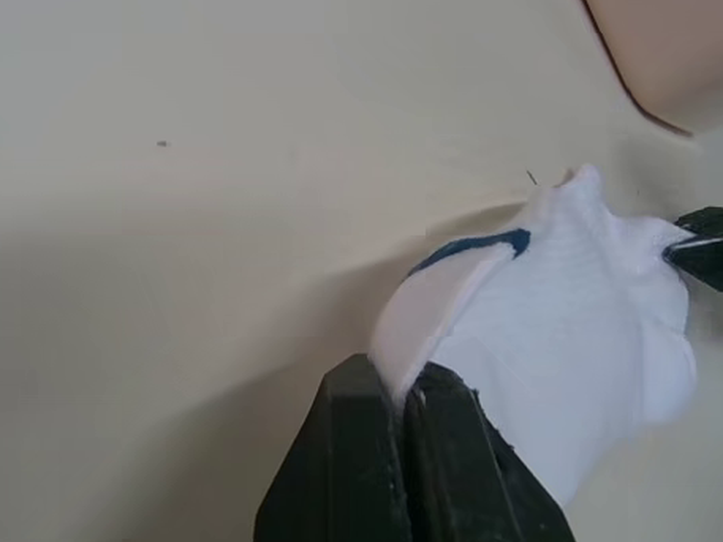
- Between point (246, 304) and point (253, 312), what's the distance? In cm, please. Number only.
= 0.2
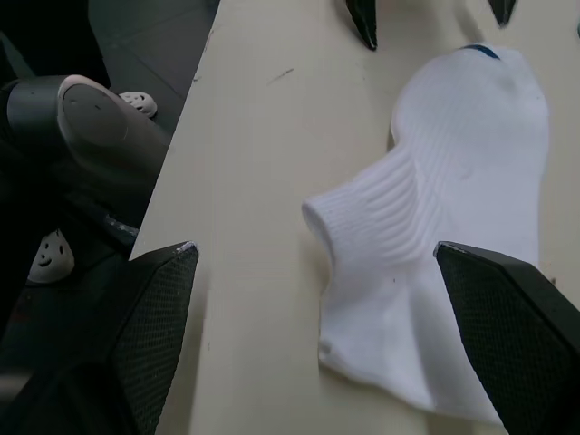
- Between point (395, 383) and point (356, 228), what's the distance? In cm, please. Number only.
= 4.7
